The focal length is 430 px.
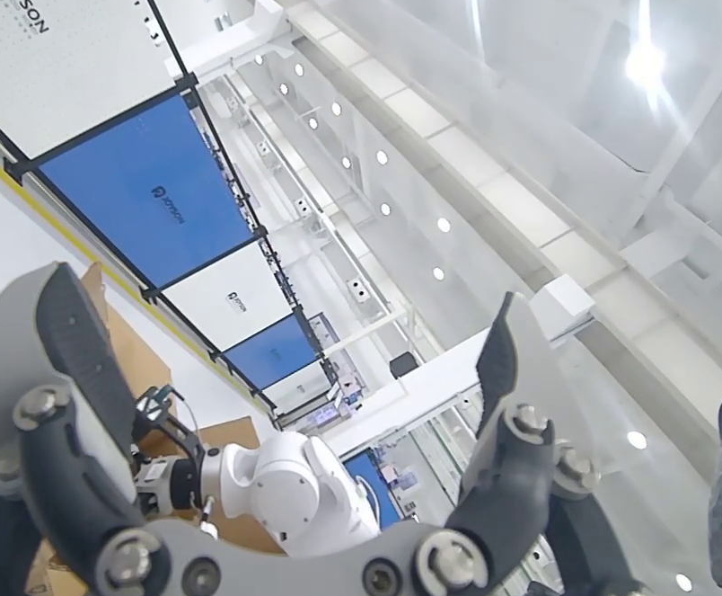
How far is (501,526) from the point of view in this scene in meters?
0.07

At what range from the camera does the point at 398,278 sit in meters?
7.10

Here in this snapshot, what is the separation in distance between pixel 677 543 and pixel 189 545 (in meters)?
7.31

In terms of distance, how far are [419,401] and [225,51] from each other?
19.685 ft

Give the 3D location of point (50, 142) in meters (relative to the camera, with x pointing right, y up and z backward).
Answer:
(-1.792, 0.905, -2.175)

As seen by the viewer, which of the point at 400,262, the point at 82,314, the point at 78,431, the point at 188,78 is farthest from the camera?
the point at 400,262

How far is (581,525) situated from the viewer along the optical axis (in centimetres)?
8.3

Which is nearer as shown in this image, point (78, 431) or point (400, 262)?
point (78, 431)

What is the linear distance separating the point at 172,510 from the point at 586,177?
5777 millimetres

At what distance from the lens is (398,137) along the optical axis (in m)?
6.55

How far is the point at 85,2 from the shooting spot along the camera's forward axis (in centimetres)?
178.0

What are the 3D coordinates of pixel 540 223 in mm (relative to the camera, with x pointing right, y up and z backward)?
(2228, 944, -5728)

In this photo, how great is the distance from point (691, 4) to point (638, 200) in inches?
80.00

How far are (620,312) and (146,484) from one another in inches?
225.77

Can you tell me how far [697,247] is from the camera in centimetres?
473.8

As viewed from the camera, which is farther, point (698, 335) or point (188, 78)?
point (698, 335)

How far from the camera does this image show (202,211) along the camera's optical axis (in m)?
3.14

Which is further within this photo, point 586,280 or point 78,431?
point 586,280

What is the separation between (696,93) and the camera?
376.7 centimetres

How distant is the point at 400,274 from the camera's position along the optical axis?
7108 millimetres

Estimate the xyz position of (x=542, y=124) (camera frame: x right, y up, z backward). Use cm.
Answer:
(211.3, 203.4, -524.6)

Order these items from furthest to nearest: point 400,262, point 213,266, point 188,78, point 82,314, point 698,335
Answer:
point 400,262
point 698,335
point 213,266
point 188,78
point 82,314

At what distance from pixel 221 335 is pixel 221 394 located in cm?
60.7
